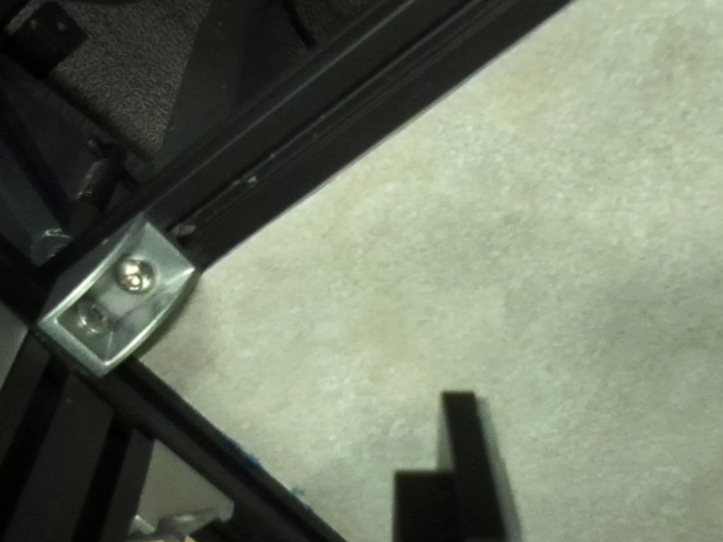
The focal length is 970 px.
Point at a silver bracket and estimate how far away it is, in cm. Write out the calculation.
Position in the image: (120, 290)
Opposite edges: (63, 349), (170, 242)
Span in the image = √((170 − 63)² + (349 − 242)²) = 151 px
Real span ≈ 3.5 cm
Depth = focal length × real span / span in the image = 970 × 3.5 / 151 = 22.5 cm
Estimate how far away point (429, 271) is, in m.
0.232
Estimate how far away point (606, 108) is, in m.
0.208
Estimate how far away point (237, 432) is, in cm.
26.2
